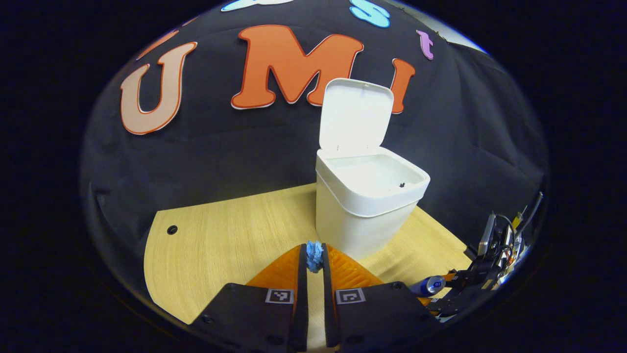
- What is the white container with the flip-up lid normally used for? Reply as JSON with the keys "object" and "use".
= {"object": "white lidded bin", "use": "holding trash"}
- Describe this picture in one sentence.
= A gripper holds a small blue item in front of an open white bin on a light wooden table, with colorful letters on a black cloth backdrop behind it.
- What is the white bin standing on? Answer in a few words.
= A light wooden tabletop
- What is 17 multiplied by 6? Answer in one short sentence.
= 17 multiplied by 6 is 102.
- Which is more close to camera, the point at (254, 218) or the point at (317, 91)?
= point at (317, 91)
- The white desktop bin seen at (360, 211) and the point at (405, 120): which one is nearer to the camera?
= white desktop bin seen at (360, 211)
